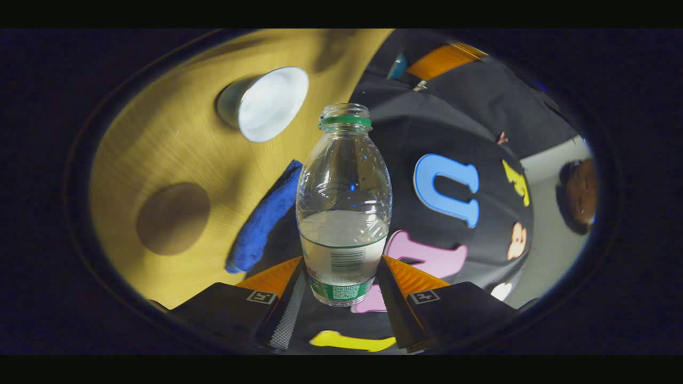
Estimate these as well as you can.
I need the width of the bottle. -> 6.2cm
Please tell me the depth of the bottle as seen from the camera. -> 9.0cm
